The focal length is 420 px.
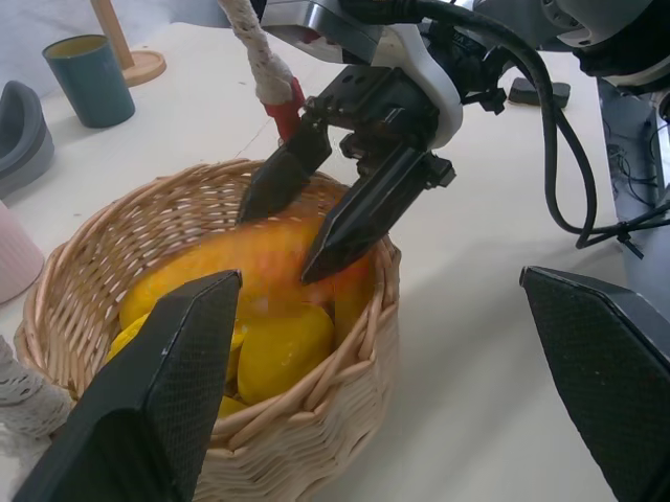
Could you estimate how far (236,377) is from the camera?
23.6cm

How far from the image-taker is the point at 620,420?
6.8 cm

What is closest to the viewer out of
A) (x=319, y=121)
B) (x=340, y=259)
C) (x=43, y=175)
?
(x=340, y=259)

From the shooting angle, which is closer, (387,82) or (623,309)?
(623,309)

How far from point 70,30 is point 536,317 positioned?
0.838 m

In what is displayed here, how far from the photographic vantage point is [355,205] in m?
0.171

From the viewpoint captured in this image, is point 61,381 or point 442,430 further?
point 442,430

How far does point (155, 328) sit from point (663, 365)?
78 millimetres

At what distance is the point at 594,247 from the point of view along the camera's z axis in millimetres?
360

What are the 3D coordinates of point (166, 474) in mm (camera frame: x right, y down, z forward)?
(-25, 34, 62)

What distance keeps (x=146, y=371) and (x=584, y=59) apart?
0.931 feet

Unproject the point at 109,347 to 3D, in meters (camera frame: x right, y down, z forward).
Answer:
(-0.140, 0.060, 0.257)

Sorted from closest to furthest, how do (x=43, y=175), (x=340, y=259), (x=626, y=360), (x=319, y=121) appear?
(x=626, y=360), (x=340, y=259), (x=319, y=121), (x=43, y=175)

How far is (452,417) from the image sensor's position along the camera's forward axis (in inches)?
10.18

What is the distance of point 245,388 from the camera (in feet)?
0.746

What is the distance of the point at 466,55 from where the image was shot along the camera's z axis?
195mm

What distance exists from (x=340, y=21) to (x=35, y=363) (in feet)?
0.641

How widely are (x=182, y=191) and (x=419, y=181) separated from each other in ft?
0.613

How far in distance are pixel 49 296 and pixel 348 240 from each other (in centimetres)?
16.9

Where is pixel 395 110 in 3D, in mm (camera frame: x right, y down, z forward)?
(27, -61, 177)

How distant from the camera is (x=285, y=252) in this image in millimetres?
229

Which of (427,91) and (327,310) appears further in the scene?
(327,310)

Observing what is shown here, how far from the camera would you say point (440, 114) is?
0.186 meters
